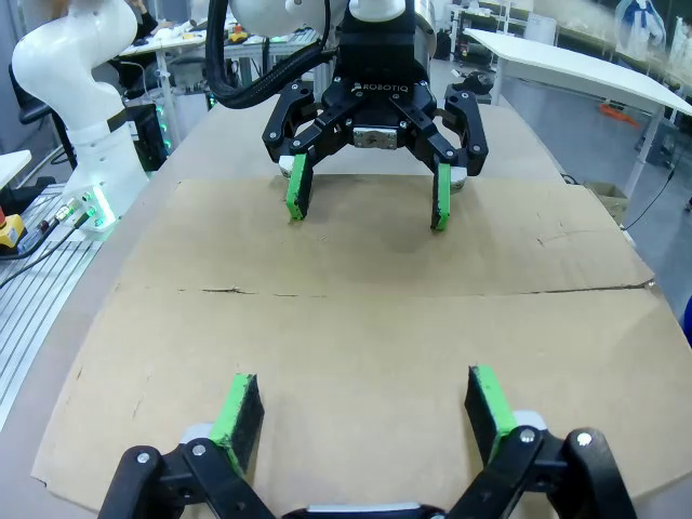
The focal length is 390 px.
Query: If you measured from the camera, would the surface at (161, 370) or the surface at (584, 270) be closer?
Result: the surface at (161, 370)
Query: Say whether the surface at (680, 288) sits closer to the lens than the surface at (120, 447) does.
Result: Nope
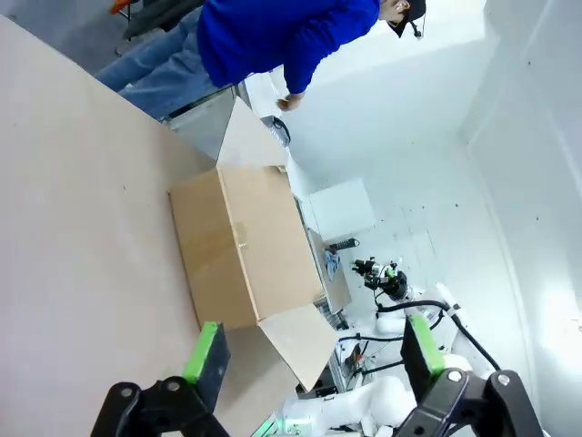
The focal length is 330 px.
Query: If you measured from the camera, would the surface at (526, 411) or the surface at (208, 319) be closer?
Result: the surface at (526, 411)
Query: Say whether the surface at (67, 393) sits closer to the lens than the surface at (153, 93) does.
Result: Yep
